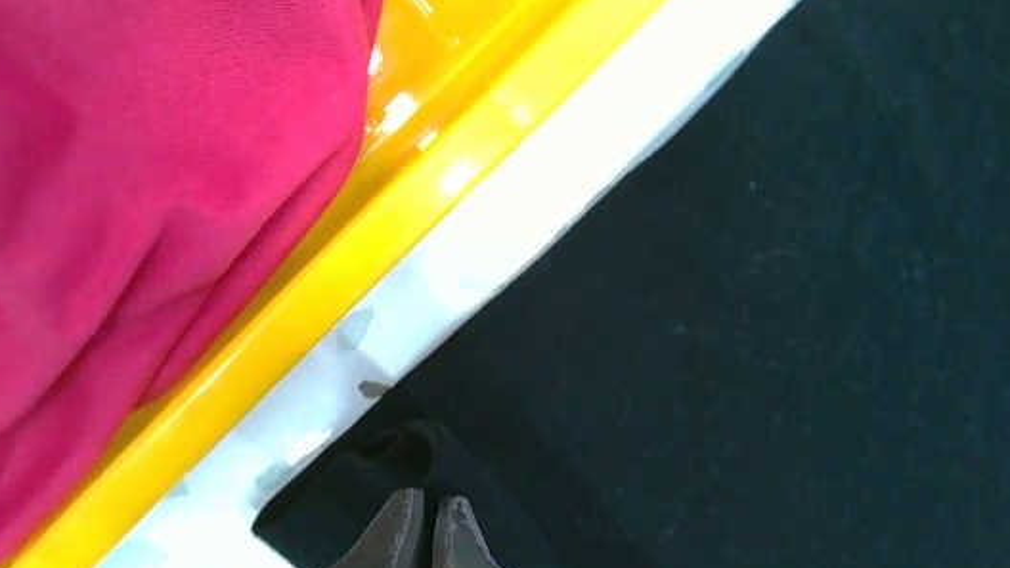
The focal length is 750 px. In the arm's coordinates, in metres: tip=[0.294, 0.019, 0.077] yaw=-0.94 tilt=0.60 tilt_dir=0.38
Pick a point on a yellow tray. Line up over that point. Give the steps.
Yellow tray: pixel (504, 12)
Spot straight below the gripper: (400, 409)
Offset right in the image ≈ 0.026 m
Offset up in the image ≈ 0.104 m
Image right, in the arm's axes = (cos(yaw), sin(yaw)) = (cos(-0.94), sin(-0.94)) = (0.590, -0.808)
Image up, in the arm's axes = (-sin(yaw), cos(yaw)) = (0.808, 0.590)
Move = offset right × image right + offset up × image up = 0.026 × (0.590, -0.808) + 0.104 × (0.808, 0.590) = (0.099, 0.040) m
Target = tip + move = (0.294, 0.019) + (0.099, 0.040) = (0.393, 0.059) m
Distance to move = √(0.099² + 0.040²) = 0.107 m
Lined up before moving (within 0.02 m)? 0.107 ≥ 0.02, so no
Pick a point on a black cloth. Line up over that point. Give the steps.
Black cloth: pixel (779, 379)
Spot straight below the gripper: (400, 409)
Offset right in the image ≈ 0.118 m
Offset up in the image ≈ 0.004 m
Image right, in the arm's axes = (cos(yaw), sin(yaw)) = (cos(-0.94), sin(-0.94)) = (0.590, -0.808)
Image up, in the arm's axes = (-sin(yaw), cos(yaw)) = (0.808, 0.590)
Move = offset right × image right + offset up × image up = 0.118 × (0.590, -0.808) + 0.004 × (0.808, 0.590) = (0.073, -0.093) m
Target = tip + move = (0.294, 0.019) + (0.073, -0.093) = (0.367, -0.074) m
Distance to move = √(0.073² + (-0.093)²) = 0.118 m
Lined up before moving (within 0.02 m)? 0.118 ≥ 0.02, so no
